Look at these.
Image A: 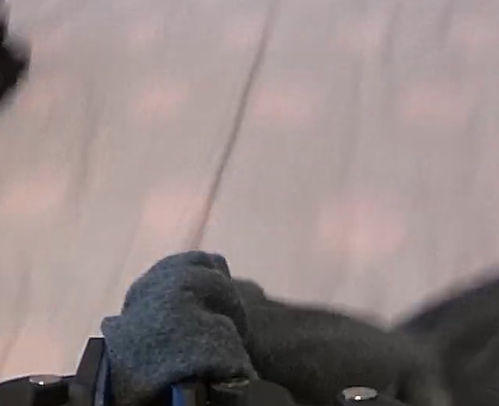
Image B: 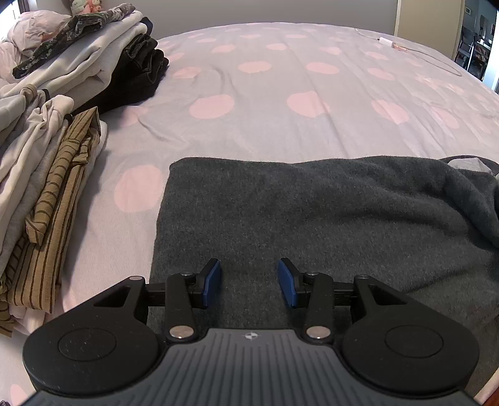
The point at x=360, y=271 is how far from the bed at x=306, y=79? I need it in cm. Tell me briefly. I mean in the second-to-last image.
Roughly 27.5 cm in a straight line.
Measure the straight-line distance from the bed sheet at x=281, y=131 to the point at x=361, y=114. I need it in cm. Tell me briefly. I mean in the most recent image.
14.1 cm
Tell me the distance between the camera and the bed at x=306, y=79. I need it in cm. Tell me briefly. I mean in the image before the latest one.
Looks like 61.3 cm.
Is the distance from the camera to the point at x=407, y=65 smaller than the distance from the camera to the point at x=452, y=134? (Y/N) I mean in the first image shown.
N
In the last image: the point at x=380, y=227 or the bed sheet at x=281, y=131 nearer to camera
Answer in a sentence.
It's the point at x=380, y=227.
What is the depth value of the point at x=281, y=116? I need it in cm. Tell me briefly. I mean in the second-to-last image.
56.2 cm.
